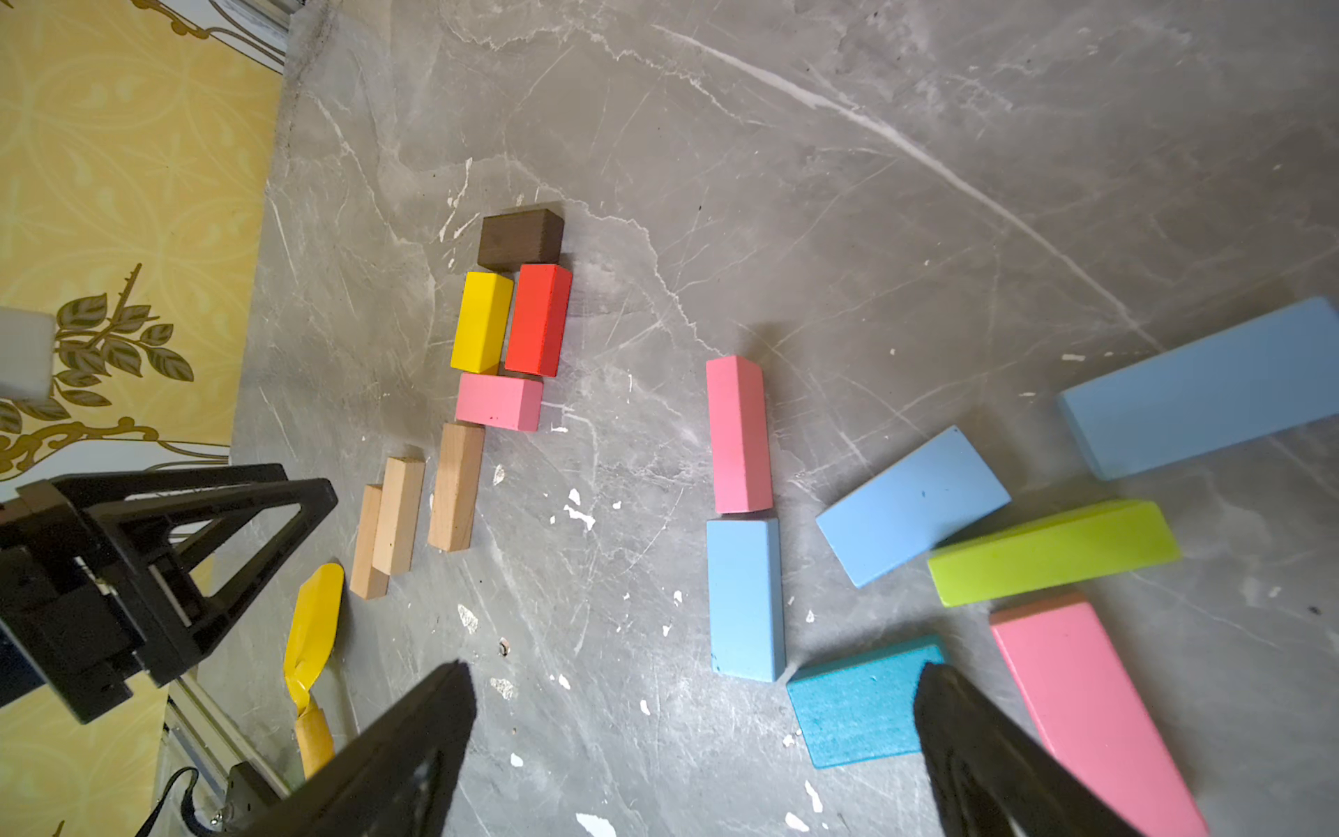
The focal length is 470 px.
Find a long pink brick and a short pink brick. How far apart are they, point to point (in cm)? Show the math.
Long pink brick: pixel (741, 460), depth ≈ 19.0 cm
Short pink brick: pixel (499, 402), depth ≈ 28.4 cm
Difference across the image ≈ 13.6 cm
Depth difference = 28.4 − 19.0 = 9.4 cm
Distance = √(difference across the image² + depth difference²) = √(13.6² + 9.4²) = 16.5 cm
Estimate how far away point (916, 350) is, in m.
0.187
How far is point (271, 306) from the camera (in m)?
0.498
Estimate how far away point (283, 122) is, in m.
0.522
